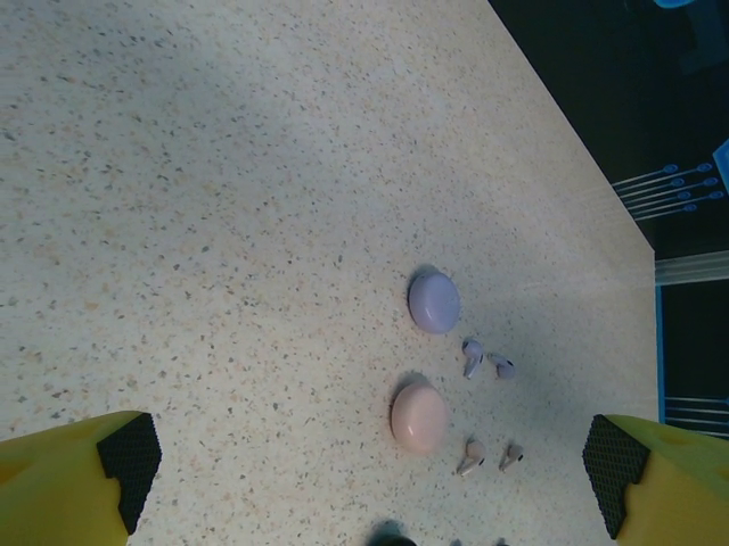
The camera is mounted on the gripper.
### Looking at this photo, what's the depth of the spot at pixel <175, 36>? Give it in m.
0.245 m

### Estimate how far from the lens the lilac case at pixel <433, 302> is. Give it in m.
0.336 m

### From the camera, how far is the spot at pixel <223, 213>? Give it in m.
0.250 m

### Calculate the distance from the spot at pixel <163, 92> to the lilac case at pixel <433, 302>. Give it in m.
0.223 m

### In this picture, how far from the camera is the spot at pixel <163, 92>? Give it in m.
0.235 m

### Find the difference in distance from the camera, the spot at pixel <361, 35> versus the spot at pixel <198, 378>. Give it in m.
0.128 m

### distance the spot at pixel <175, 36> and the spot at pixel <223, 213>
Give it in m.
0.102 m

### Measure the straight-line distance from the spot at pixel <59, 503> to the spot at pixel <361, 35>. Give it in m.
0.367 m

